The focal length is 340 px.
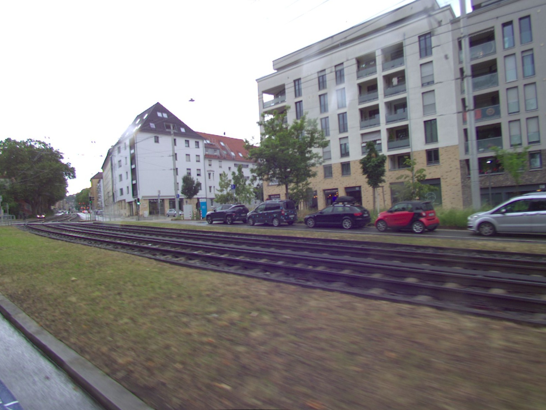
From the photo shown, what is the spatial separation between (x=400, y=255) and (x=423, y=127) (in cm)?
3011

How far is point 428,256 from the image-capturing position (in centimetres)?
948

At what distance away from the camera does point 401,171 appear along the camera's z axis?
3734 cm

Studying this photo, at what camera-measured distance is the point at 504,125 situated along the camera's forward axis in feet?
105

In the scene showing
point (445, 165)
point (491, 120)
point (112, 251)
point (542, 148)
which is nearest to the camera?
point (112, 251)

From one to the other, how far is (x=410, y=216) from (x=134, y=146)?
61.4 metres

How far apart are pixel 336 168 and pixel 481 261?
111 ft

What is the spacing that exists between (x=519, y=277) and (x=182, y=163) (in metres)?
70.8

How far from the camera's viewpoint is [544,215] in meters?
13.8

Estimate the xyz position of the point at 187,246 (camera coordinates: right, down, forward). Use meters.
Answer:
(-2.92, 1.37, 11.37)

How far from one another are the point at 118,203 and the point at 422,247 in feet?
257

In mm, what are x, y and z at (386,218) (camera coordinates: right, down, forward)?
(5830, 685, 17901)

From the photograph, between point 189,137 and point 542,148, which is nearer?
point 542,148

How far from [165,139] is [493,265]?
69090 mm

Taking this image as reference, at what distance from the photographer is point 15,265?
7601 millimetres

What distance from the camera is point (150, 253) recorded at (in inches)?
391

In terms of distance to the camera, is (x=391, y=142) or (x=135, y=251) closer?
(x=135, y=251)

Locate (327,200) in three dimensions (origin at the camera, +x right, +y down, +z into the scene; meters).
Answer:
(7.04, -0.56, 44.90)

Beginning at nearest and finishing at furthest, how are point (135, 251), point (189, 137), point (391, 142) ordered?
point (135, 251), point (391, 142), point (189, 137)

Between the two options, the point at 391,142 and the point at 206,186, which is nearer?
the point at 391,142

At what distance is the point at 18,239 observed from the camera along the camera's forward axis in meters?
15.0

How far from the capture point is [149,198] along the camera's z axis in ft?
216

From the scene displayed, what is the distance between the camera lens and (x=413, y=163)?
120ft
